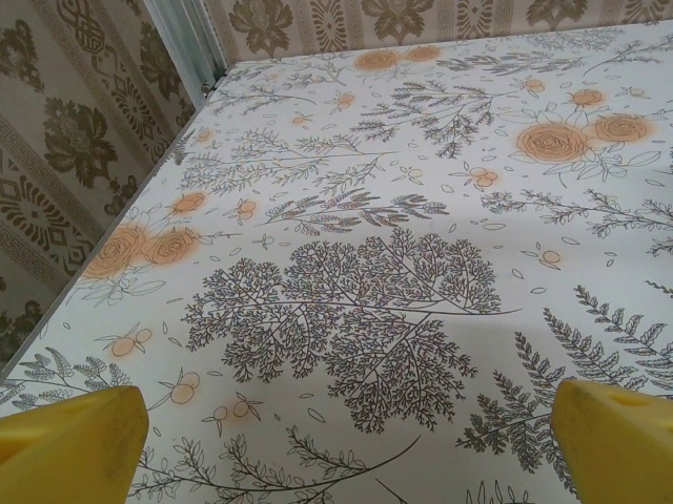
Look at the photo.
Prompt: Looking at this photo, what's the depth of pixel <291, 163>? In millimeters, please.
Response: About 284 millimeters

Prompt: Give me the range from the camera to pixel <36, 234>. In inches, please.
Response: About 11.5 inches

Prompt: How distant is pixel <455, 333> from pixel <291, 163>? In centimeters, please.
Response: About 16.6 centimeters

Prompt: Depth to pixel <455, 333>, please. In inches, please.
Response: About 7.1 inches

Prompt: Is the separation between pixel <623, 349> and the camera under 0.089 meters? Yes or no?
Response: No

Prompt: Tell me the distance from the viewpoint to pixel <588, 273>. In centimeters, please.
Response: About 18.6 centimeters

